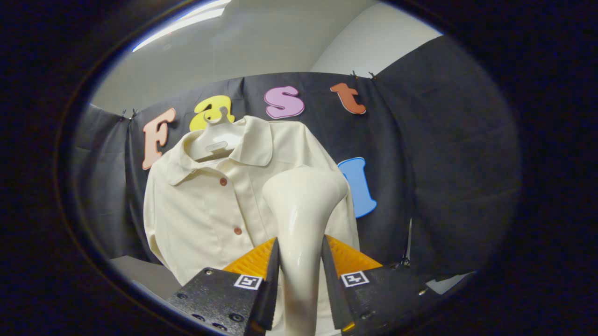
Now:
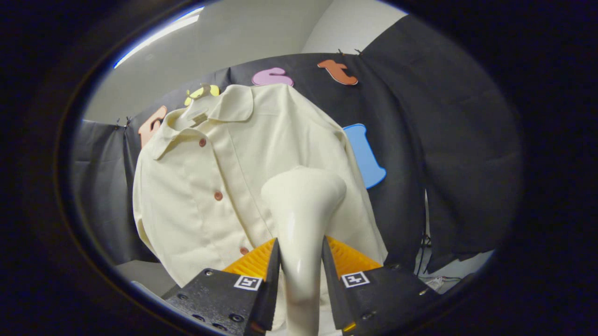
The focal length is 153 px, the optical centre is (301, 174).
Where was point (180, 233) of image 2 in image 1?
[198, 255]
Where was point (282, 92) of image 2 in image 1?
[300, 135]
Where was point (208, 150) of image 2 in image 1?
[229, 190]
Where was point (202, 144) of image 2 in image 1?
[222, 183]
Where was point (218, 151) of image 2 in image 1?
[239, 193]
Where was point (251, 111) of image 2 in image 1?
[270, 156]
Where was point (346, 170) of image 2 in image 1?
[343, 219]
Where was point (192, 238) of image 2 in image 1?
[209, 260]
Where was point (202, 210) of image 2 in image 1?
[222, 240]
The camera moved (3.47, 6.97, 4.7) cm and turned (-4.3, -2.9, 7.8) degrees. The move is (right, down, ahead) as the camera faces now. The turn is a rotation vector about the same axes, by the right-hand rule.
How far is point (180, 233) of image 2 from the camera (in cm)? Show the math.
In image 1: (198, 255)
Lens distortion: too large to triangulate
Estimated depth: about 16.2 cm
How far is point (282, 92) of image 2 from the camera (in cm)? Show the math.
In image 1: (300, 135)
Lens distortion: too large to triangulate
Estimated depth: about 25.9 cm
